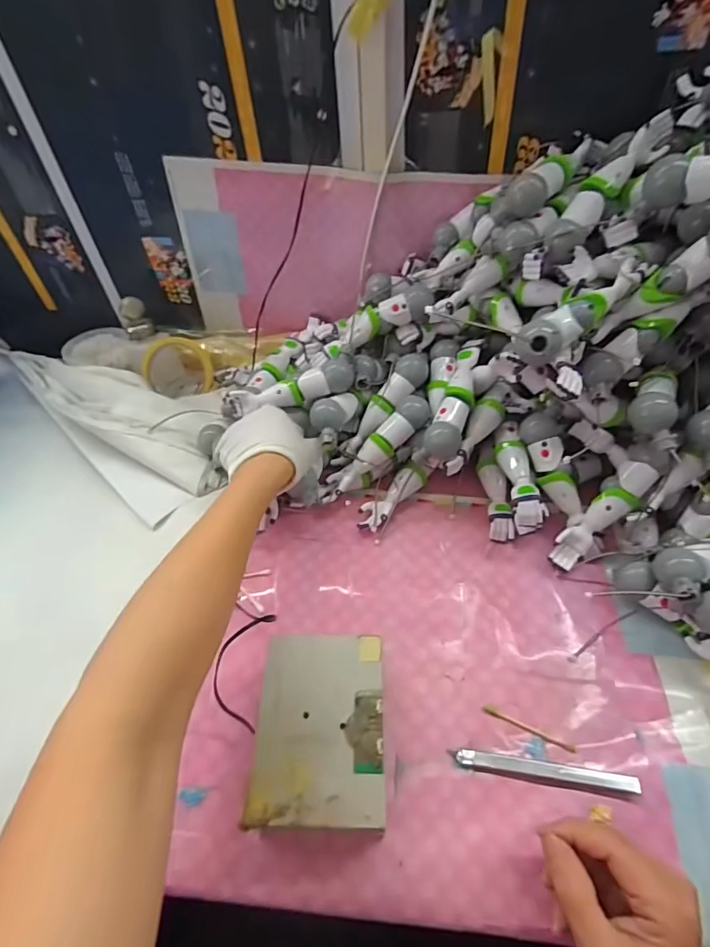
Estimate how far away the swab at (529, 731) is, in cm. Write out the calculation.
Opposite edges: (483, 707), (576, 752)
Physical span ≈ 8.3 cm
Span in pixels = √((576 - 483)² + (752 - 707)²) = 103 px
Focal length ≈ 460 px
Distance from the camera = focal length × physical span / span in pixels = 460 × 8.3 / 103 = 37.1 cm
